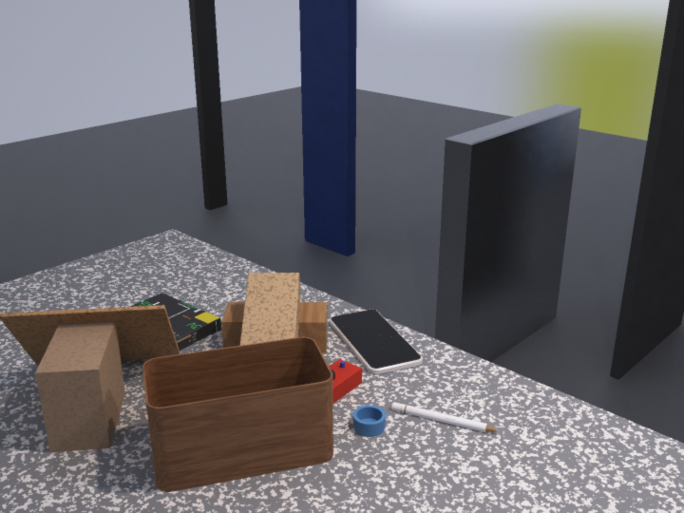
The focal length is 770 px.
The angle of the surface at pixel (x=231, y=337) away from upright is 0 deg.
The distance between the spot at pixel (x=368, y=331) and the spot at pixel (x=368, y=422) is 20.8 centimeters.
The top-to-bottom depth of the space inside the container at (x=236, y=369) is 9.1 centimeters.
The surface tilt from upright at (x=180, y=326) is 90 deg.
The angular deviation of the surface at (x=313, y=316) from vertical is 90 deg.
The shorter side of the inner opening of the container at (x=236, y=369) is 8.7 centimeters.
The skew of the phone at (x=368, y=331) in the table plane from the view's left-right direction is 68 deg.
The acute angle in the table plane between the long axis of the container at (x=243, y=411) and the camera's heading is 74 deg.
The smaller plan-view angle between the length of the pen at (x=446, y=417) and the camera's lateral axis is 23 deg.
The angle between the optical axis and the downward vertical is 67 deg.
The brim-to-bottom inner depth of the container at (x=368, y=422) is 1.4 centimeters.
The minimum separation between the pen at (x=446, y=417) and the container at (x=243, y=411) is 8.0 centimeters.
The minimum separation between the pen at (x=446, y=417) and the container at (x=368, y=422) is 2.1 centimeters.
